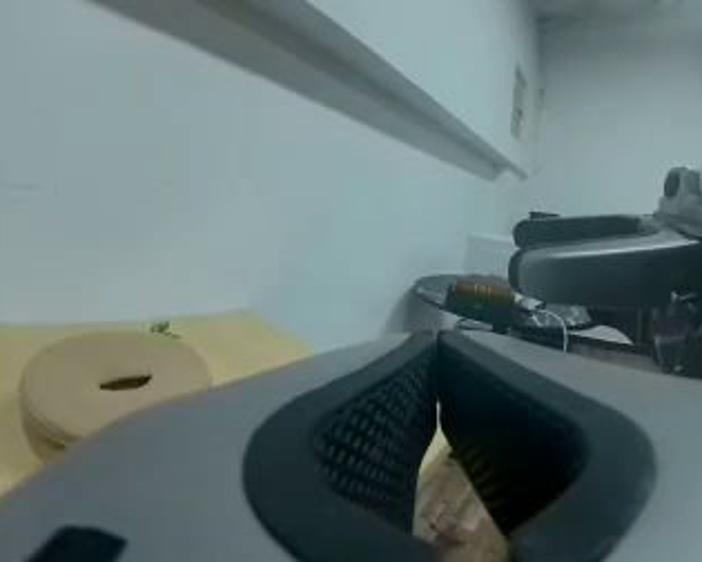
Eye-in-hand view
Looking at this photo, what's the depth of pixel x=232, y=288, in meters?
about 0.88 m
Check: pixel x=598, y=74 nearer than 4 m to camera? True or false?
true
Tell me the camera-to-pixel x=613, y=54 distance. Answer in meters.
about 1.89 m
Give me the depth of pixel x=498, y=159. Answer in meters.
about 1.98 m
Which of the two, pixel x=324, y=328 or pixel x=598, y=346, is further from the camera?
pixel x=598, y=346
